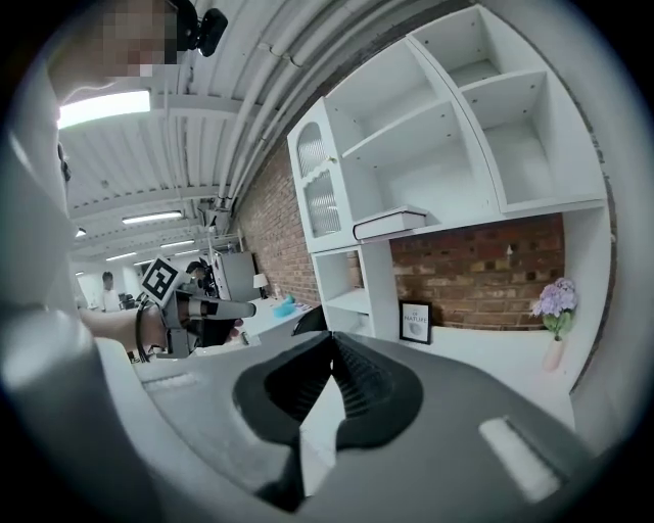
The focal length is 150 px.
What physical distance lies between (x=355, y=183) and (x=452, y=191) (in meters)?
0.41

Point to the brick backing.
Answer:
(480, 262)

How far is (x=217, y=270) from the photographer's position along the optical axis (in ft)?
7.35

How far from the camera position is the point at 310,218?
746mm

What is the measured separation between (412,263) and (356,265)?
375 mm

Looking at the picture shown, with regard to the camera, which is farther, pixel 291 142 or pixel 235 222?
pixel 235 222

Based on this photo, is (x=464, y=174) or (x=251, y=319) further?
(x=251, y=319)

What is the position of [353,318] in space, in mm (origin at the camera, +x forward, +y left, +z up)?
(965, -142, -404)

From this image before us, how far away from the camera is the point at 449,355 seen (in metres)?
0.51

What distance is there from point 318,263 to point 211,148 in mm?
2238

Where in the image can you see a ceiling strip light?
(107, 107)

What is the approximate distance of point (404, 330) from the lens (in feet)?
2.46

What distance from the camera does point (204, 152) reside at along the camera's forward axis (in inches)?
59.67

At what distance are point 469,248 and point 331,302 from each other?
727mm

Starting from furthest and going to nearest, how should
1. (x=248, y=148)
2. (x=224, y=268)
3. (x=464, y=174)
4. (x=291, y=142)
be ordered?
(x=224, y=268)
(x=248, y=148)
(x=291, y=142)
(x=464, y=174)

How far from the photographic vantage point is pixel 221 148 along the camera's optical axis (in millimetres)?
1570

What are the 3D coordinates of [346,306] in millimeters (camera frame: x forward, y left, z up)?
(727, -76, -245)

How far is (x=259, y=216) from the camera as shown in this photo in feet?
6.83

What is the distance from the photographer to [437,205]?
0.57 metres

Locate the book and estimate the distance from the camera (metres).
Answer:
(391, 224), 0.436 metres
